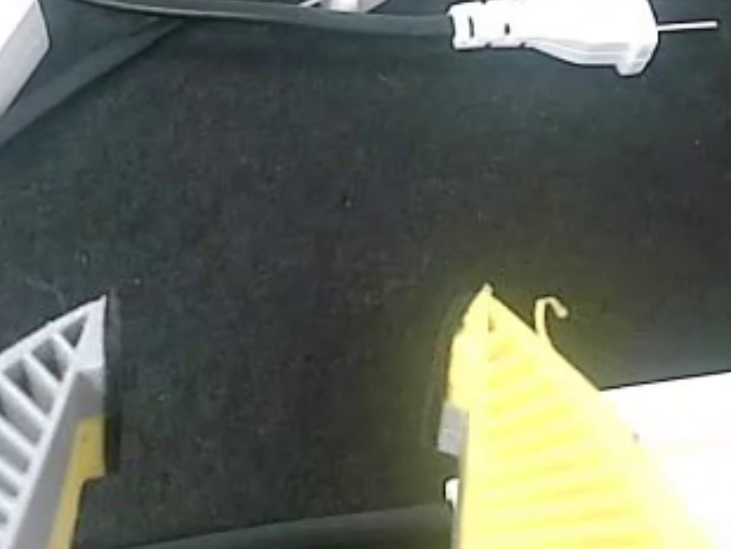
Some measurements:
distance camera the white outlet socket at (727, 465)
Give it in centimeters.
17.3 centimetres.
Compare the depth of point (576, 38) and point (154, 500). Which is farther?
Point (576, 38).
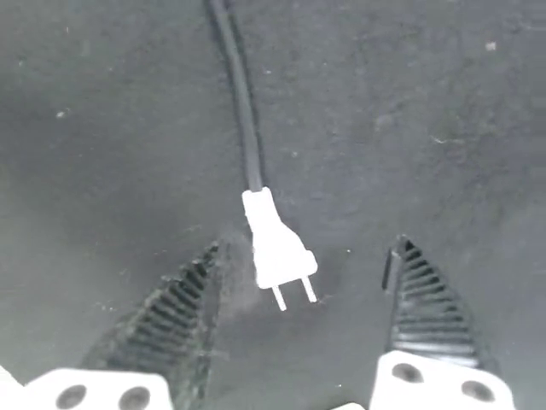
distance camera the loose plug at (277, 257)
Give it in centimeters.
15.5 centimetres.
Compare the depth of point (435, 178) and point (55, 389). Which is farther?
Point (435, 178).
